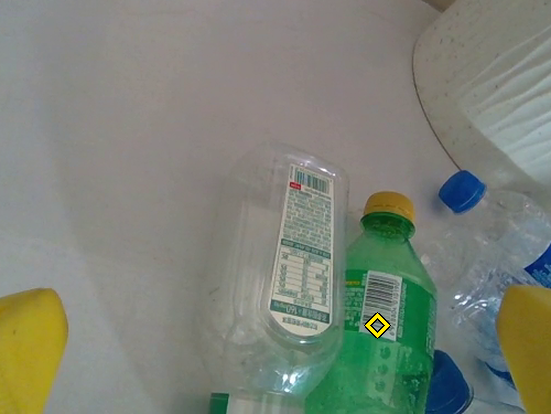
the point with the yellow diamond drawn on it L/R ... right
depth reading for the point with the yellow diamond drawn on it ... 19.9 cm
